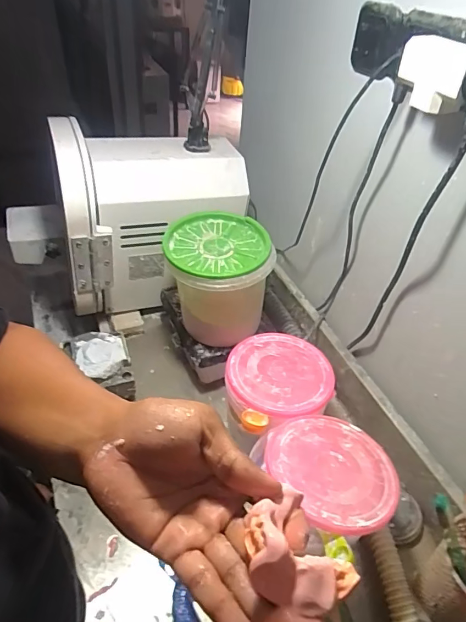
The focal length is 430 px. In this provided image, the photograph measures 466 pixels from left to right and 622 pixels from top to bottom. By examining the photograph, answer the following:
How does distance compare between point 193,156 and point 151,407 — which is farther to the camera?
point 193,156

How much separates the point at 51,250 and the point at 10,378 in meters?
0.468

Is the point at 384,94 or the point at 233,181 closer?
the point at 384,94

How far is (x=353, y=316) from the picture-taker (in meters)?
0.754

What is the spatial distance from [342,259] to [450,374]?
0.276 metres

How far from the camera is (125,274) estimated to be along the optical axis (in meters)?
0.818

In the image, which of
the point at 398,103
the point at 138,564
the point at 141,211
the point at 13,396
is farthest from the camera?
the point at 141,211

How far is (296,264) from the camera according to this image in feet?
2.806

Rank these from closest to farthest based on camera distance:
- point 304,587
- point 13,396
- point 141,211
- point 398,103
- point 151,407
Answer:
point 304,587, point 151,407, point 13,396, point 398,103, point 141,211

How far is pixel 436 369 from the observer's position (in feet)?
1.949

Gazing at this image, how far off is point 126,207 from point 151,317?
0.893 feet

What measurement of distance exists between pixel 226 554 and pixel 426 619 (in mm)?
435

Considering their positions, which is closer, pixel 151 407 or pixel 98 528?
pixel 151 407

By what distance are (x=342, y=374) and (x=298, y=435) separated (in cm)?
23.2

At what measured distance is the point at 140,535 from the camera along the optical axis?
272 millimetres

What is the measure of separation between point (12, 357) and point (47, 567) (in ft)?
0.619

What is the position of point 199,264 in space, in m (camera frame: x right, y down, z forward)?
(-0.051, -0.072, 0.658)

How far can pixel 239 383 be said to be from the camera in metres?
0.614

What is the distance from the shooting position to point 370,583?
571 millimetres

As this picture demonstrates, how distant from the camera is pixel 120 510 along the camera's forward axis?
0.272m

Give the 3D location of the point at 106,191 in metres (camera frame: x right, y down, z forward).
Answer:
(-0.209, -0.199, 0.704)

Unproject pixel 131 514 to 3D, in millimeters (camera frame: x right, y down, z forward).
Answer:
(-63, 126, 272)

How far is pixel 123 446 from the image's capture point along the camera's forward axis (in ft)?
0.918
